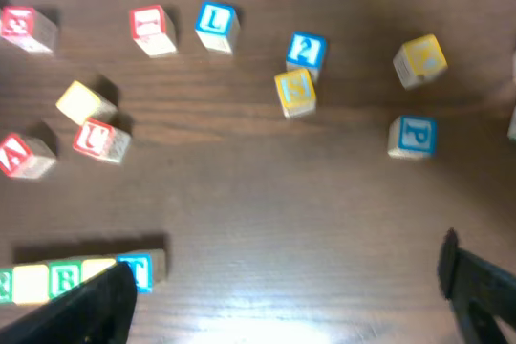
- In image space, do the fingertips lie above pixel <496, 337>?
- Yes.
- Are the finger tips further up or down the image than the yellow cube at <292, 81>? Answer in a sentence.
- The finger tips are further down in the image.
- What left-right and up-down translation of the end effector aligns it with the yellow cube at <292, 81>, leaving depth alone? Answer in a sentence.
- Go 0.007 meters to the right and 0.030 meters up.
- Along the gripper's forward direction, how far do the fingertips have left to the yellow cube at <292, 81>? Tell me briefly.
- The yellow cube at <292, 81>: 0.206 meters.
